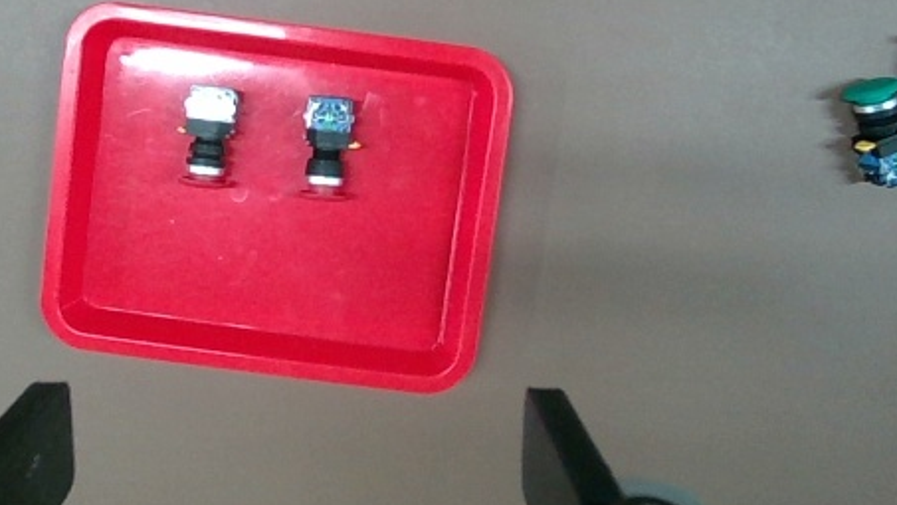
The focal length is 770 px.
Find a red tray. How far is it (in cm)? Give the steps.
Location: (264, 274)
Endpoints: (54, 170), (494, 225)
Size in pixels = √((494 - 54)² + (225 - 170)²) = 443 px
Actual size ≈ 33.5 cm
Depth = focal length · actual size / size in pixels = 770 · 33.5 / 443 = 58.2 cm
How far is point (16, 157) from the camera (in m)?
0.602
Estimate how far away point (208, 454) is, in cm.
62.1
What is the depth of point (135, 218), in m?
0.606
